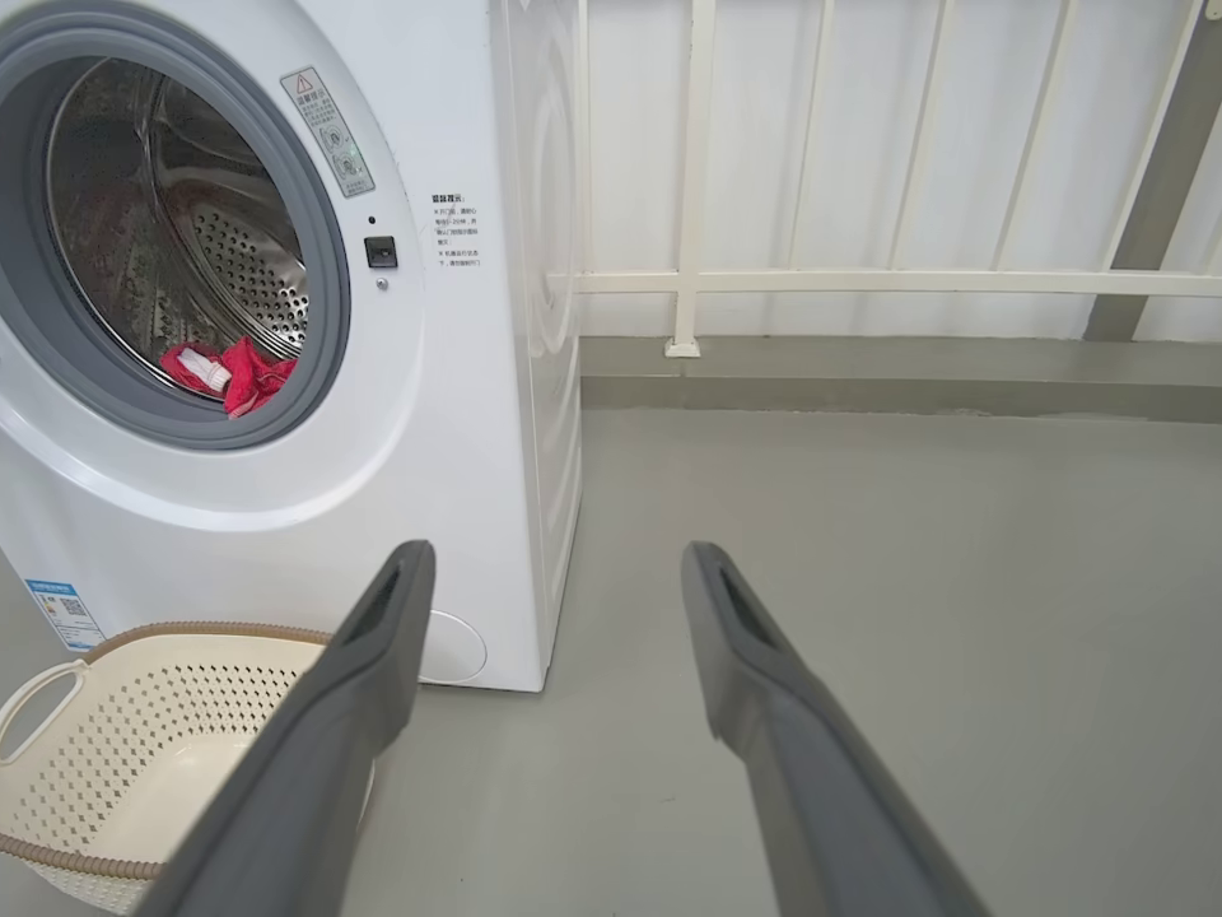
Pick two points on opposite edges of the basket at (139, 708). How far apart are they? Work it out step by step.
Actual size ≈ 24.4 cm
Edges: (26, 863), (202, 623)
Size in pixels = √((202 - 26)² + (863 - 623)²) = 298 px
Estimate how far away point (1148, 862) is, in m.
0.503
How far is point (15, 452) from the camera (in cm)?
61.0
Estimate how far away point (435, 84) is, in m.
0.386
